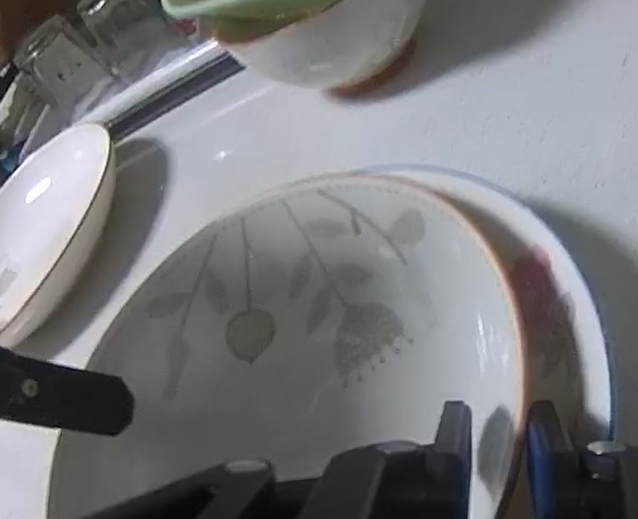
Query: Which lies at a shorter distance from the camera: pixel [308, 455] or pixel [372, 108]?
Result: pixel [308, 455]
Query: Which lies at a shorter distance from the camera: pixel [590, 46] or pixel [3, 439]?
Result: pixel [590, 46]
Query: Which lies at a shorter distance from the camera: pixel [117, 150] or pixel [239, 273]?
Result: pixel [239, 273]
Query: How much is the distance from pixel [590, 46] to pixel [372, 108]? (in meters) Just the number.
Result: 0.113
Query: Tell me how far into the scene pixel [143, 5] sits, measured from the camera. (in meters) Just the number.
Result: 0.487
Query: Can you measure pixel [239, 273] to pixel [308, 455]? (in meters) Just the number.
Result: 0.080
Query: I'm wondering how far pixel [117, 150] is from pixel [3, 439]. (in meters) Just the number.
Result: 0.224
